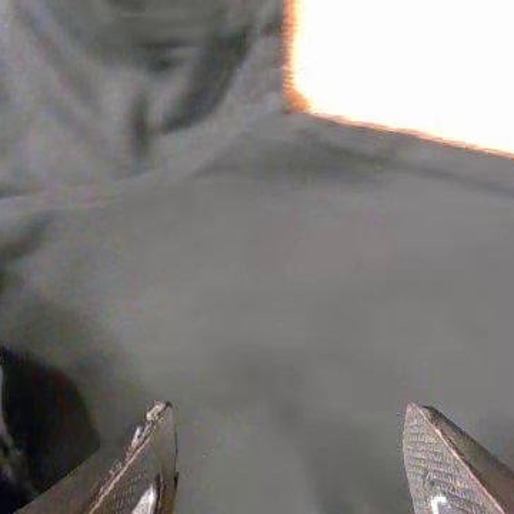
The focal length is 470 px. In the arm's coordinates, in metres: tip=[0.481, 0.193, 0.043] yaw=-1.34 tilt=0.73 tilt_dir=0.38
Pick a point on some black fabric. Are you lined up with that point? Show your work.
Black fabric: at (291, 271)
Where the gripper would land, going straight down: (322, 414)
Error right in the picture: about -0.010 m
Error up in the picture: about 0.045 m
Picture right, in the arm's axes = (cos(yaw), sin(yaw)) = (cos(-1.34), sin(-1.34)) = (0.229, -0.973)
Picture up, in the arm's axes = (-sin(yaw), cos(yaw)) = (0.973, 0.229)
Move = error right * picture right + error up * picture up = -0.010 * (0.229, -0.973) + 0.045 * (0.973, 0.229) = (0.041, 0.020) m
New position = tip + move = (0.481, 0.193) + (0.041, 0.020) = (0.522, 0.213) m
Length of the move = sqrt(0.041^2 + 0.020^2) = 0.046 m
Lined up (within 0.02 m)? 0.046 >= 0.02, so no
